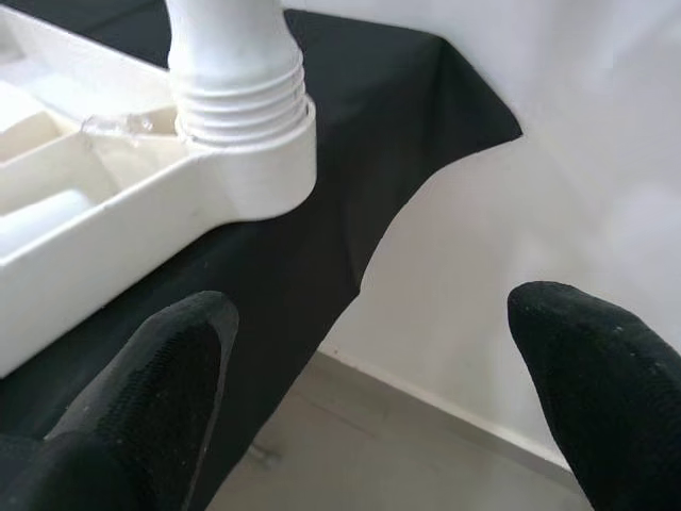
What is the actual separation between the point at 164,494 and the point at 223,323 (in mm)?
35

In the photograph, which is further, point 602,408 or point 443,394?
point 443,394

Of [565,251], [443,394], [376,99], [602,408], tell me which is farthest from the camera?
[443,394]

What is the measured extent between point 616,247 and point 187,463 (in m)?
0.48

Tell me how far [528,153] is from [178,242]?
0.35m

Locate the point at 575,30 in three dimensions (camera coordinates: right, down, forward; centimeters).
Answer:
(17.7, -17.4, 33.7)

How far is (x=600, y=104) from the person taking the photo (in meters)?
0.36

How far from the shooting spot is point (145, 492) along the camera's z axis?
0.06m

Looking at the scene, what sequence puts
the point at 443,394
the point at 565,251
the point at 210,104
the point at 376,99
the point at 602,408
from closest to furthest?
the point at 602,408, the point at 210,104, the point at 376,99, the point at 565,251, the point at 443,394

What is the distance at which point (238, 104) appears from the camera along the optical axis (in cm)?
17.4

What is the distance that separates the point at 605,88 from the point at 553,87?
0.129 feet

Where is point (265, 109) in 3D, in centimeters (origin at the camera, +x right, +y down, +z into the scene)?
(-3.3, -6.0, 17.9)

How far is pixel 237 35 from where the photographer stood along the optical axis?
17.6 cm

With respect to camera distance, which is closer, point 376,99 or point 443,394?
point 376,99

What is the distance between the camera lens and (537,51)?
0.36 m

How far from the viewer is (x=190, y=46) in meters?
0.18

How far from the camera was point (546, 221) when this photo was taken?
0.47 m

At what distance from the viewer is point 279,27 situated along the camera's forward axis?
0.607 feet

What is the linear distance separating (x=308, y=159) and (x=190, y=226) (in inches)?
2.53

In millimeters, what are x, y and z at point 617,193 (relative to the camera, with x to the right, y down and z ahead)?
(254, -58, 407)

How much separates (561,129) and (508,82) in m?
0.07

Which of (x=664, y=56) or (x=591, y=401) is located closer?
(x=591, y=401)

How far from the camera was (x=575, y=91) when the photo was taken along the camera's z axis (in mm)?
366
